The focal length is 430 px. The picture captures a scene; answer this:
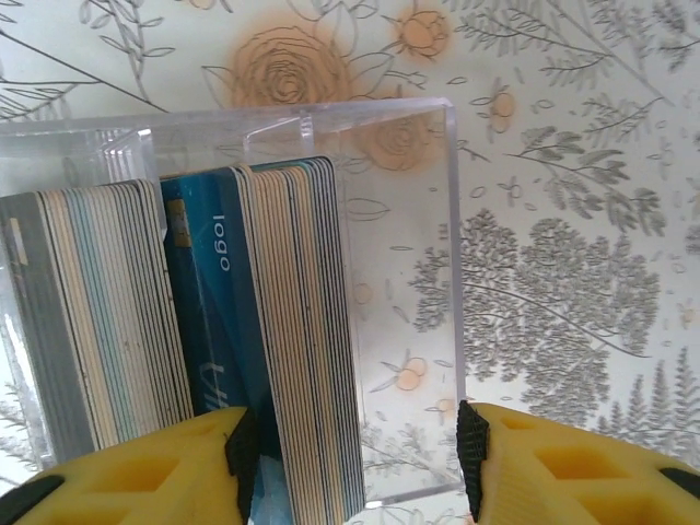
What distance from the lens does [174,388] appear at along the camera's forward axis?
0.09 metres

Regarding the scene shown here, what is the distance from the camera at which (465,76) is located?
16.8 cm

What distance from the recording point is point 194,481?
0.06 m

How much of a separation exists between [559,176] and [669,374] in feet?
0.49

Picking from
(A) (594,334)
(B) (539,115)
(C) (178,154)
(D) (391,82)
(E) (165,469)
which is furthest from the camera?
(A) (594,334)

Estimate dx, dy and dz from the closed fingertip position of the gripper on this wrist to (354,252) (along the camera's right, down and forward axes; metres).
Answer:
(-0.001, -0.039, 0.070)

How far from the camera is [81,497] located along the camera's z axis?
58 mm

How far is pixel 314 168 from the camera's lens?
85 millimetres

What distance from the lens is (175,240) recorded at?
88 millimetres

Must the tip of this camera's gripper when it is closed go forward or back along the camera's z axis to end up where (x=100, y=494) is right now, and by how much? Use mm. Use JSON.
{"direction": "back", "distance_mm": 34}

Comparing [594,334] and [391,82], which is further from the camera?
[594,334]

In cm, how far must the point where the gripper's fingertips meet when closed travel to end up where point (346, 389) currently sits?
0.8

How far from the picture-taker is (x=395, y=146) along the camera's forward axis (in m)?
0.16

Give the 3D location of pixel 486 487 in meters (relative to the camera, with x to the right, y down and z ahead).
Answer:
(0.024, 0.041, 0.077)

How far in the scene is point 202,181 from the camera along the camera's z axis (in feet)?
0.27

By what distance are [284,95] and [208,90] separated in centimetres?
2.5

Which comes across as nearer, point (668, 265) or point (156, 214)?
point (156, 214)

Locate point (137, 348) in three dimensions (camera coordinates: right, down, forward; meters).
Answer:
(-0.044, 0.018, 0.087)

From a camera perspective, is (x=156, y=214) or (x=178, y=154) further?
(x=178, y=154)

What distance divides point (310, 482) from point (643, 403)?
23.4 cm

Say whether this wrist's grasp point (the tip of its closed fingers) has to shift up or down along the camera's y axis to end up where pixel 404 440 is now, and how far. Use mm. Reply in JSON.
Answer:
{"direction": "down", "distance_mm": 42}

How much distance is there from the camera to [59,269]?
7.8 cm

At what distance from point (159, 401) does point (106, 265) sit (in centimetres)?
3.1

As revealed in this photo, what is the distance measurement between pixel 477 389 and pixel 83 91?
0.619 ft

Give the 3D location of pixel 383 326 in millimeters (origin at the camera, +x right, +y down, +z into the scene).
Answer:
(12, 26, 173)

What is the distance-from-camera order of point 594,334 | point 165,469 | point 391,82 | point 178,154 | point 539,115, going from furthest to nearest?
point 594,334
point 539,115
point 391,82
point 178,154
point 165,469
